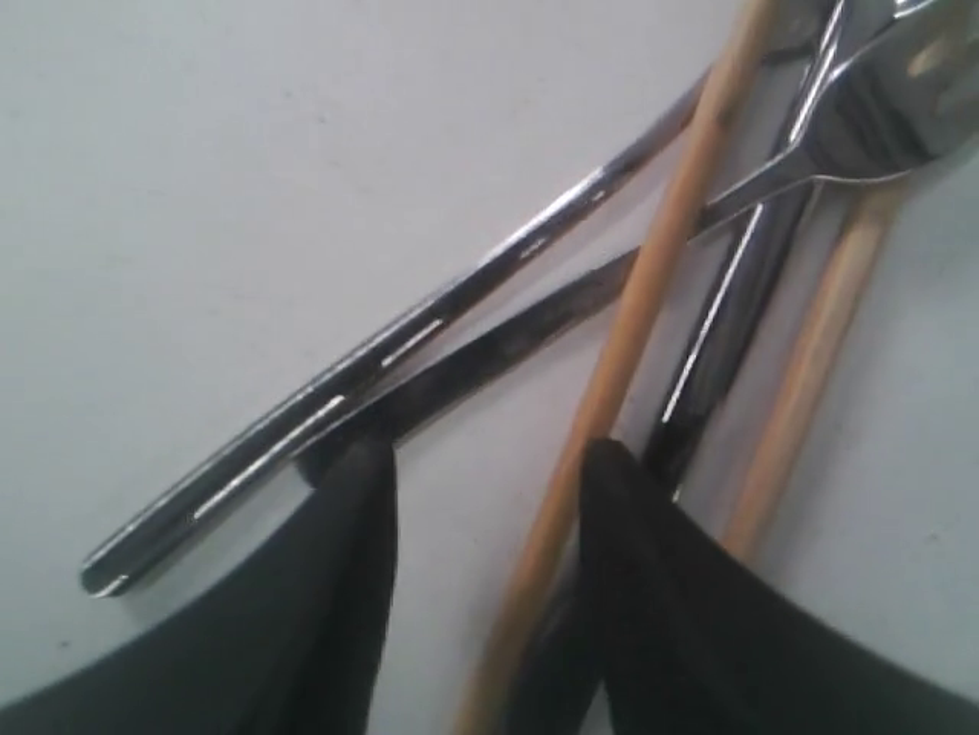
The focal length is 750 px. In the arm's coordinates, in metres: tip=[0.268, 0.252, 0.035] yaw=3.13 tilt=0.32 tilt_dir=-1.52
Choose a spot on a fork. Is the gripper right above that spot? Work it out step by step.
Fork: pixel (884, 115)
Where the gripper would land: (484, 486)
Gap right in the image ≈ 0.070 m
Gap up in the image ≈ 0.073 m
Image right, in the arm's axes = (cos(yaw), sin(yaw)) = (cos(3.13), sin(3.13)) = (-1.000, 0.012)
Image up, in the arm's axes = (-sin(yaw), cos(yaw)) = (-0.012, -1.000)
Move = gap right · image right + gap up · image up = 0.070 · (-1.000, 0.012) + 0.073 · (-0.012, -1.000) = (-0.071, -0.072) m
Goal = tip + move = (0.268, 0.252) + (-0.071, -0.072) = (0.197, 0.180) m
Length of the move = √((-0.071)² + (-0.072)²) = 0.101 m
Lined up (within 0.02 m)? 0.101 ≥ 0.02, so no
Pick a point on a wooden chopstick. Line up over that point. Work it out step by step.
Wooden chopstick: pixel (872, 218)
Where the gripper would land: (484, 486)
Gap right in the image ≈ 0.073 m
Gap up in the image ≈ 0.056 m
Image right, in the arm's axes = (cos(yaw), sin(yaw)) = (cos(3.13), sin(3.13)) = (-1.000, 0.012)
Image up, in the arm's axes = (-sin(yaw), cos(yaw)) = (-0.012, -1.000)
Move = gap right · image right + gap up · image up = 0.073 · (-1.000, 0.012) + 0.056 · (-0.012, -1.000) = (-0.074, -0.055) m
Goal = tip + move = (0.268, 0.252) + (-0.074, -0.055) = (0.194, 0.197) m
Length of the move = √((-0.074)² + (-0.055)²) = 0.092 m
Lined up already (within 0.02 m)? 0.092 ≥ 0.02, so no
